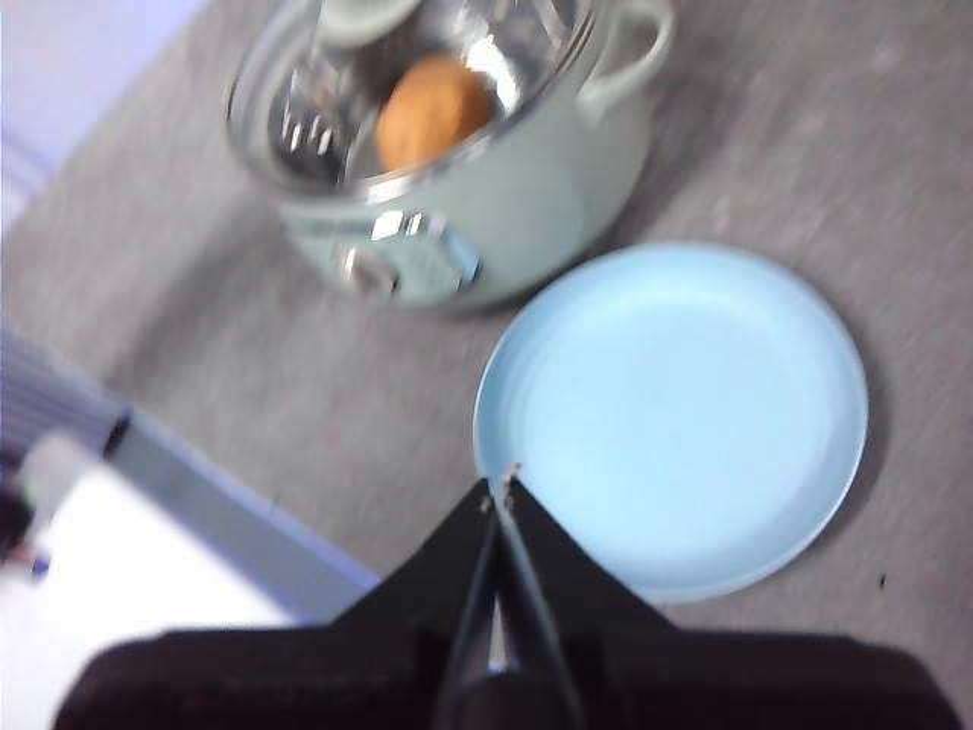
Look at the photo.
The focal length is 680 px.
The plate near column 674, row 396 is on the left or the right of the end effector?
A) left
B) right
B

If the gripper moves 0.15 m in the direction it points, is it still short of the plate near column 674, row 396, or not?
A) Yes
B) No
A

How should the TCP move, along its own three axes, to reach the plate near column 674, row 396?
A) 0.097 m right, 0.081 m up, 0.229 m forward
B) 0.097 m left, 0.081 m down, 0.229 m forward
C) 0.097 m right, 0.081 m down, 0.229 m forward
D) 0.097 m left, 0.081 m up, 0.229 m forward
C

